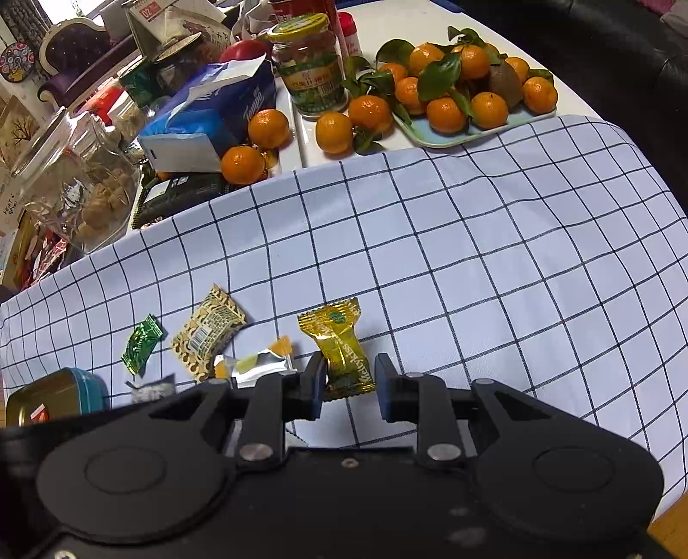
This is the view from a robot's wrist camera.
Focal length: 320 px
The picture puts point (526, 139) at a depth of 264 mm.
Measured from the camera, the farther of the blue tissue pack at (210, 116) and point (595, 410) is the blue tissue pack at (210, 116).
From where the picture was taken, the green-lidded jar at (311, 64) is about 268 mm away.
Checking the gold candy at (342, 348) against point (532, 136), the farther from the camera turns out to be point (532, 136).
The vector from the blue tissue pack at (210, 116) to the gold candy at (342, 348) has a length of 258 mm.
The camera sees point (374, 269) at a depth of 244 mm.
Going straight from the green-lidded jar at (311, 64) to point (344, 187) covers 141 mm.
